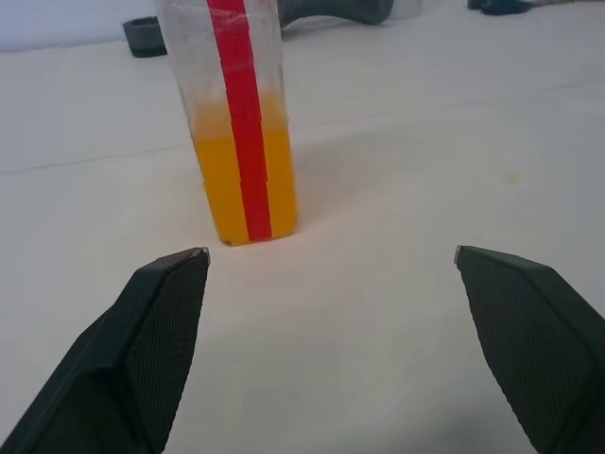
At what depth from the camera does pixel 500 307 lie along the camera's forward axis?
0.081 metres

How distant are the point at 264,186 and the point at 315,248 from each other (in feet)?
0.127

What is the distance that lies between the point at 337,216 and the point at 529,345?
13.3cm

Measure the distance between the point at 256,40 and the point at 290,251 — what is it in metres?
0.093

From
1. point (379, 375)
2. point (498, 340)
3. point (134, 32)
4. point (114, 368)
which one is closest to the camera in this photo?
point (114, 368)

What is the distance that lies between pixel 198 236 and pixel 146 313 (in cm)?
12.8

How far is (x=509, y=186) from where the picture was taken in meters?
0.206

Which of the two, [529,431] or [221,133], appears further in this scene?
[221,133]

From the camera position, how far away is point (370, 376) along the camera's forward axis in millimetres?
125

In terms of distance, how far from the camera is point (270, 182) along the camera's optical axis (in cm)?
17.0

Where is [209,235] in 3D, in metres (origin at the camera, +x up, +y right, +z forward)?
(-0.003, -0.048, 0.192)

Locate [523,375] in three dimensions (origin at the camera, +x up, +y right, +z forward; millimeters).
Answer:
(-29, 44, 73)

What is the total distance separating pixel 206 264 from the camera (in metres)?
0.100

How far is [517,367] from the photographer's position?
0.075 meters

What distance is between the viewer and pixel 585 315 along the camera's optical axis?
64 mm

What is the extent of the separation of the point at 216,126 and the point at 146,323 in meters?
0.107

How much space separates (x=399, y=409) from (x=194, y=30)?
0.482ft

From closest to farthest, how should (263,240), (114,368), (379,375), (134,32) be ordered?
(114,368) < (379,375) < (263,240) < (134,32)

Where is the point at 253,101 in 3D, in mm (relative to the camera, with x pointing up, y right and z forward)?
(52, -20, 150)

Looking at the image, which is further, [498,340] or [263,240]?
[263,240]

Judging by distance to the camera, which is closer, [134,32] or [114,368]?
[114,368]

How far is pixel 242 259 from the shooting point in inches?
7.04

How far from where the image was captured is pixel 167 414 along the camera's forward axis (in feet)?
0.235
